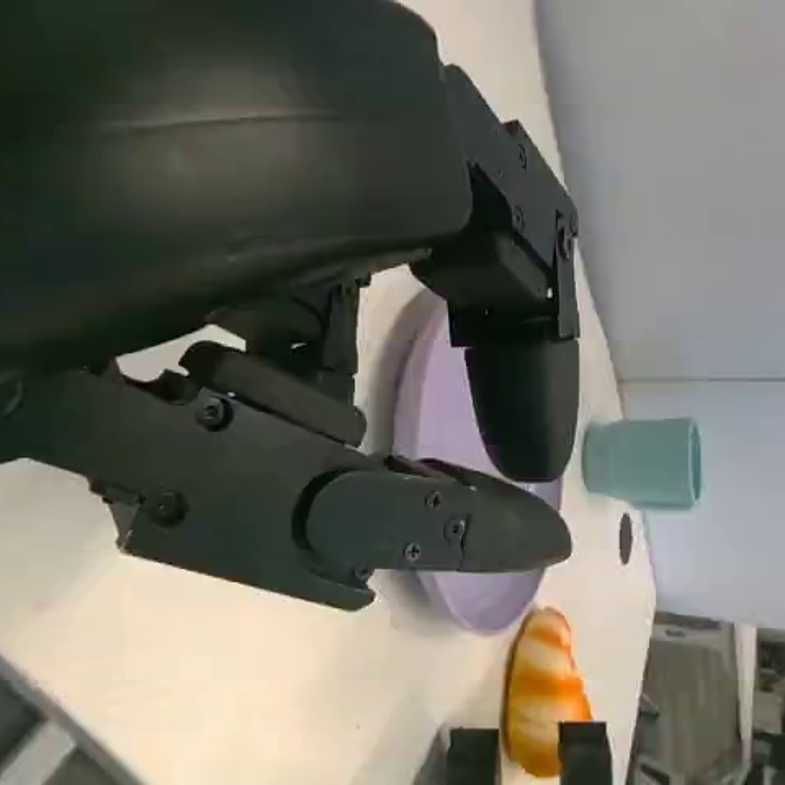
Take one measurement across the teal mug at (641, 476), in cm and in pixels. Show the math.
True size ~ 7.8 cm
Opposite edges: (641, 421), (641, 507)
Apparent size = 507 - 421 = 86 px
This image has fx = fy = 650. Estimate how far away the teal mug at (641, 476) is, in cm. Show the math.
Distance = focal length * true size / apparent size = 650 * 7.8 / 86 = 59.0 cm
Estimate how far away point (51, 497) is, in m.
0.172
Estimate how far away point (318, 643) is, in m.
0.269
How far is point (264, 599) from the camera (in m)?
0.242
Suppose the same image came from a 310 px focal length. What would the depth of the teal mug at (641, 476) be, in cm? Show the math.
Distance = focal length * true size / apparent size = 310 * 7.8 / 86 = 28.1 cm
